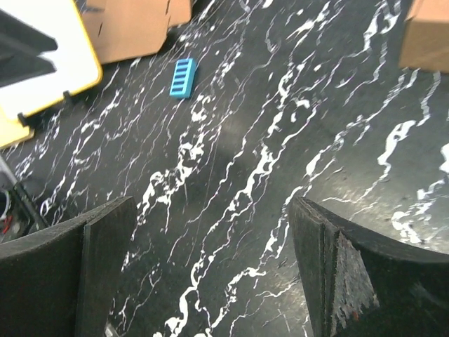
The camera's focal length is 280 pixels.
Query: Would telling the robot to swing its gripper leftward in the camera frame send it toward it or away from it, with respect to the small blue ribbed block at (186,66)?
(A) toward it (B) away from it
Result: A
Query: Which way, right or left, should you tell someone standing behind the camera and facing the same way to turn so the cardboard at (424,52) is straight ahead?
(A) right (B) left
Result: A
